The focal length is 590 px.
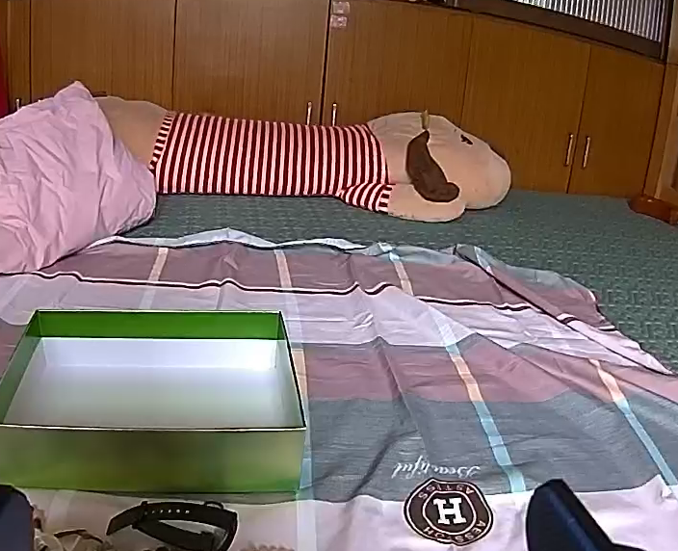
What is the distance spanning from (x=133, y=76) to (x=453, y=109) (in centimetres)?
84.5

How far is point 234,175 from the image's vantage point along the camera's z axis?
4.201ft

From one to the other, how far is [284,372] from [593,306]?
58.2 centimetres

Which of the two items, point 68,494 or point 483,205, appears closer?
point 68,494

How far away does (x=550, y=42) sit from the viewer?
5.007 ft

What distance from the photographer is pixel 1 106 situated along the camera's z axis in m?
1.271

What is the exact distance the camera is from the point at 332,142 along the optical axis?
132.7 centimetres

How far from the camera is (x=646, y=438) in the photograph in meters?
0.594

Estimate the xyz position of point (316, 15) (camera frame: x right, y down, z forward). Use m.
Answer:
(-0.046, -0.660, 1.409)

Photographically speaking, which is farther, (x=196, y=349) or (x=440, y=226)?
(x=440, y=226)

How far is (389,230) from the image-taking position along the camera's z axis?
1177 mm

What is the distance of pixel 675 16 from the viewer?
1520 mm

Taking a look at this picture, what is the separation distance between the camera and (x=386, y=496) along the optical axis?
1.644 feet

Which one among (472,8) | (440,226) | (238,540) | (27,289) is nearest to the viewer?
(238,540)

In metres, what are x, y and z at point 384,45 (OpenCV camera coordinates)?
(0.127, -0.598, 1.465)

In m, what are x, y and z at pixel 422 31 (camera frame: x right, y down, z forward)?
(0.228, -0.644, 1.466)

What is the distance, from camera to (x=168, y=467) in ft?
1.506

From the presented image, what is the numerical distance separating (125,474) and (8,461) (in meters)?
0.105

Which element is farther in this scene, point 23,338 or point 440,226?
point 440,226

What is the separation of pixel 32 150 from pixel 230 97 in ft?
2.124

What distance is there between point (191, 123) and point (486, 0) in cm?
88.7

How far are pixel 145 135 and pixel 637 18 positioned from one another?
1490 mm

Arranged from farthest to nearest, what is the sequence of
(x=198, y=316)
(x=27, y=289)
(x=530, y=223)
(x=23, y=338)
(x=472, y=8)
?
(x=472, y=8) > (x=530, y=223) > (x=27, y=289) > (x=198, y=316) > (x=23, y=338)
